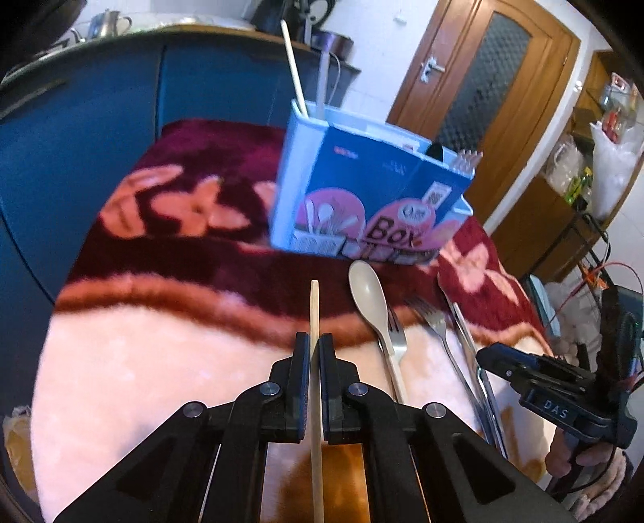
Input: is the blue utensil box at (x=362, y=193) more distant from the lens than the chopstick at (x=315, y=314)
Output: Yes
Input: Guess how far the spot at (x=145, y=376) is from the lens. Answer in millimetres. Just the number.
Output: 111
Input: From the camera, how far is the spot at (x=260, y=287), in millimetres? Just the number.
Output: 174
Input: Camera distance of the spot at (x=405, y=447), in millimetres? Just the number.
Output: 51
